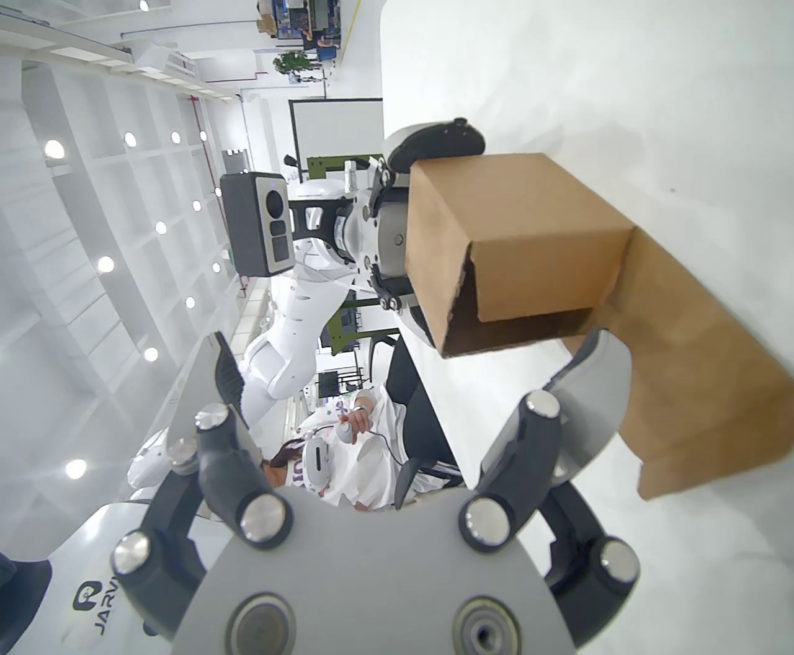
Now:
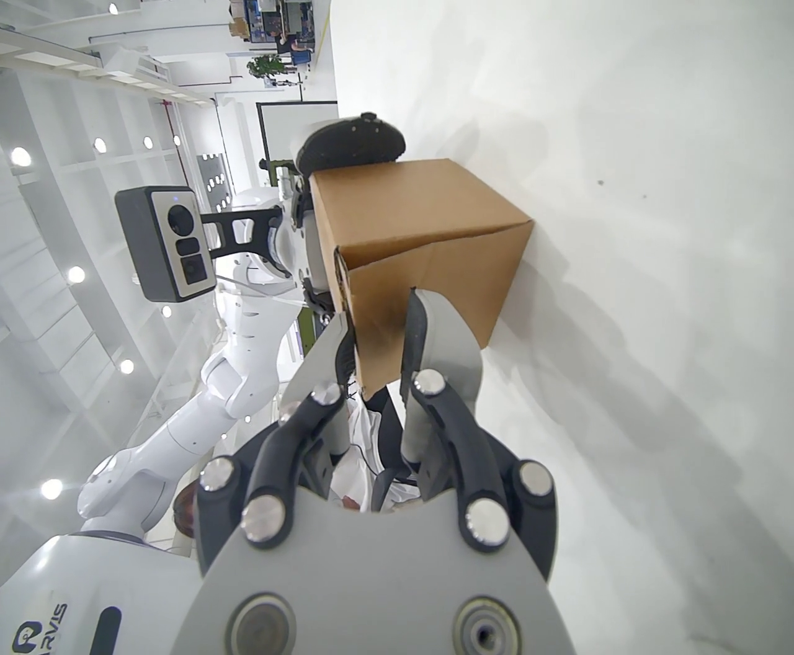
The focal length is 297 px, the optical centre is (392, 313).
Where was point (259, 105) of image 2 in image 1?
[291, 102]
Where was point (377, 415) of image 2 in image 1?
[402, 408]
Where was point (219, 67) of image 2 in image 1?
[245, 63]
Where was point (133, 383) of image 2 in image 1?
[156, 370]
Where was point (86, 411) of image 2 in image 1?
[111, 396]
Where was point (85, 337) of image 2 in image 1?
[113, 325]
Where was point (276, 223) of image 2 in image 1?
[344, 212]
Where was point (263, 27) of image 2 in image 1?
[290, 23]
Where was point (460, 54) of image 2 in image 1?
[545, 64]
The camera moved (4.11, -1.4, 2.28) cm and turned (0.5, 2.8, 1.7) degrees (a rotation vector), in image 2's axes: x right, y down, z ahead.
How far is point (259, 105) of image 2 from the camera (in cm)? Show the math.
In image 1: (291, 102)
Lens distortion: too large to triangulate
Depth by eye ≈ 127.9 cm
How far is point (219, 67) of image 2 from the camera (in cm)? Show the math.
In image 1: (245, 63)
Lens distortion: too large to triangulate
Depth by eye ≈ 451.4 cm
